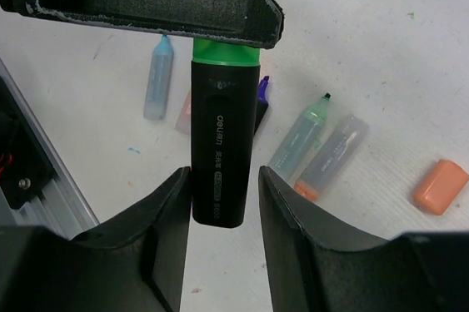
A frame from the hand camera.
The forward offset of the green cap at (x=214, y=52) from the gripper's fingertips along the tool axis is 14 millimeters.
